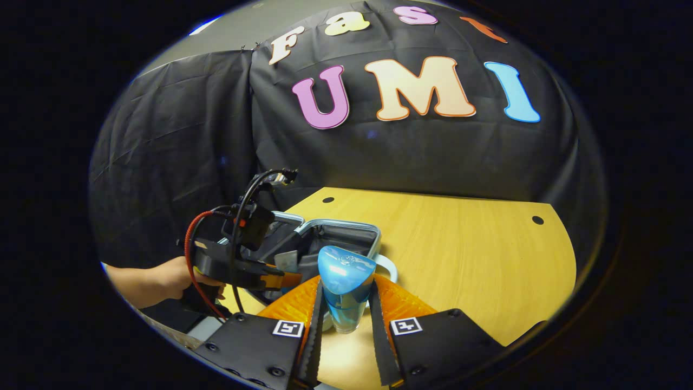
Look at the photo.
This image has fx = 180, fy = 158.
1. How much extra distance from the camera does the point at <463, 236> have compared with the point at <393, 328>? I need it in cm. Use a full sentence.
The point at <463, 236> sits deeper in the scene than the point at <393, 328>, by 36.8 centimeters.
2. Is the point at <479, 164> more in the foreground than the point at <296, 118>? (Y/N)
Y
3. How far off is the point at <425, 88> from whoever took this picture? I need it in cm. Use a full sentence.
From the look of it, the point at <425, 88> is 47.9 centimeters from the camera.
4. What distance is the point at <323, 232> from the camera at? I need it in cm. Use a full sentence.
The point at <323, 232> appears at a camera distance of 52.6 centimeters.
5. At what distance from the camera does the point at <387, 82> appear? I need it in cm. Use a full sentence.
The scene depth at the point at <387, 82> is 52.8 centimeters.
